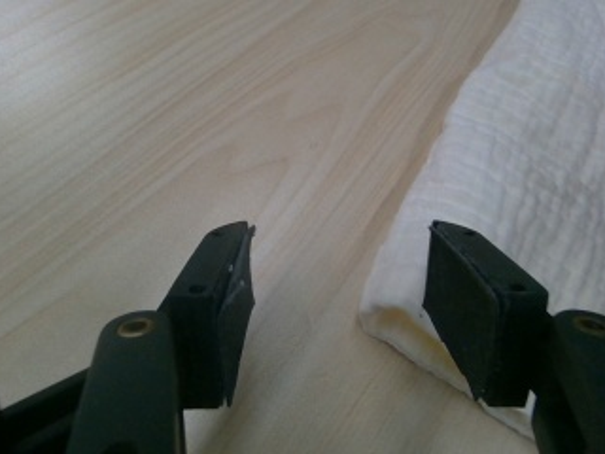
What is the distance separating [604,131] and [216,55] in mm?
192

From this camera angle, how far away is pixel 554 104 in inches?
7.63

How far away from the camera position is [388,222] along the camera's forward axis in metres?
0.16

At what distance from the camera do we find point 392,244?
147 mm

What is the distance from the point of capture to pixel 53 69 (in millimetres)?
174

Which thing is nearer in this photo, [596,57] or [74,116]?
[74,116]

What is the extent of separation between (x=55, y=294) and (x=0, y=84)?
9.9 centimetres

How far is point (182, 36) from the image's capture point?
0.641 ft

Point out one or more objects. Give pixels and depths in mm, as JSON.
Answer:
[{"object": "towel", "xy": [583, 171], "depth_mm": 187}]

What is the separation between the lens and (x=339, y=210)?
16.1 cm

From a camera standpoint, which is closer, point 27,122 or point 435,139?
point 27,122

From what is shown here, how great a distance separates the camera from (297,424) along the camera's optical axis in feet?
0.41

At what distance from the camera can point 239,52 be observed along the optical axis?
0.20 m

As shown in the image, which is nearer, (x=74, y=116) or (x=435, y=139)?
(x=74, y=116)

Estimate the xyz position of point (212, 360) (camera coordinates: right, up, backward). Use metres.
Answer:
(-0.016, -0.023, -0.071)

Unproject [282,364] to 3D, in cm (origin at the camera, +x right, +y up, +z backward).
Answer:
(-0.6, -4.4, -13.1)

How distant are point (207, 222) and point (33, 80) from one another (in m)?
0.10
